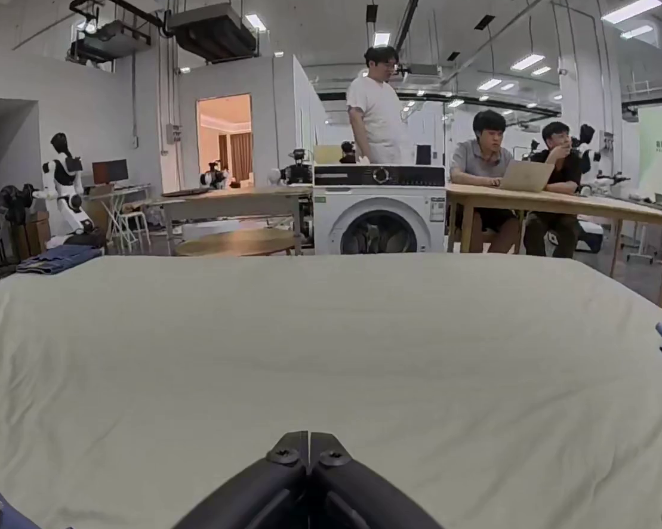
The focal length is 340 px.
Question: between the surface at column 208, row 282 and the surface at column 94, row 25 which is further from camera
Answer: The surface at column 94, row 25.

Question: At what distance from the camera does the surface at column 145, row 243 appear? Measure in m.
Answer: 4.16 m.

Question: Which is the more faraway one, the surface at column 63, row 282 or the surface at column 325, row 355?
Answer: The surface at column 63, row 282.

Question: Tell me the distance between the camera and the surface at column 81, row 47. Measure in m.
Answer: 3.86 m.

